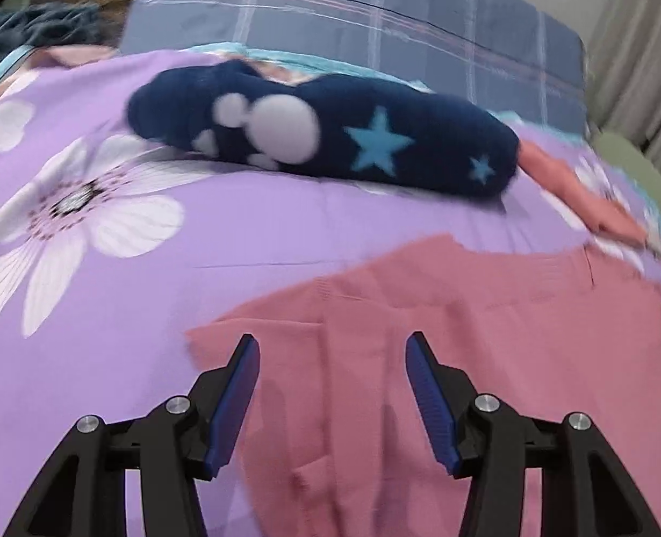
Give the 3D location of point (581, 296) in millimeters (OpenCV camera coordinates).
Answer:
(219, 27, 228)

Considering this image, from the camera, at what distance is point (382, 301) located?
184 mm

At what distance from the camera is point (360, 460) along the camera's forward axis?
0.405 feet

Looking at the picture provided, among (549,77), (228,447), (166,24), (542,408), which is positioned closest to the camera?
(228,447)

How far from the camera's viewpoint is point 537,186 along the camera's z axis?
14.14 inches

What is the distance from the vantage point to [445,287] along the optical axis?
20.0cm

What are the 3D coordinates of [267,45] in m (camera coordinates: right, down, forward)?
(-0.139, -0.478, 0.587)

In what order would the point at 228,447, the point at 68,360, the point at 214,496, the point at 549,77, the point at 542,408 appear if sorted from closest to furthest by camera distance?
the point at 228,447
the point at 214,496
the point at 68,360
the point at 542,408
the point at 549,77

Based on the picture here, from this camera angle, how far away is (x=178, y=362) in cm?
14.3

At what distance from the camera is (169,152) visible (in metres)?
0.29

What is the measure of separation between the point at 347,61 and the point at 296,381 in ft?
2.39

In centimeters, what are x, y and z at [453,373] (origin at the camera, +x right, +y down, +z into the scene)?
(3.7, 3.2, 9.2)

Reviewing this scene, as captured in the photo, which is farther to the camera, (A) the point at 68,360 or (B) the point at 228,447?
(A) the point at 68,360

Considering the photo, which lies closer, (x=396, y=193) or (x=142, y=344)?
(x=142, y=344)

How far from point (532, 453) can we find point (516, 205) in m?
0.30

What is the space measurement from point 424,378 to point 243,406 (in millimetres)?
58

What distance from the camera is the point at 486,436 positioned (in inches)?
2.60

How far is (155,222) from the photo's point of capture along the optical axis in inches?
7.81

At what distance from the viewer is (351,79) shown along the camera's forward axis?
0.26 meters

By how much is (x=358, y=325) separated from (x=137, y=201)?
18.2 centimetres

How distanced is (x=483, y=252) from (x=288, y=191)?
15.5cm

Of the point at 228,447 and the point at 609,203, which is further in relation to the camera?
the point at 609,203

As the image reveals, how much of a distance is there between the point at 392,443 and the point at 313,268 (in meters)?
0.11
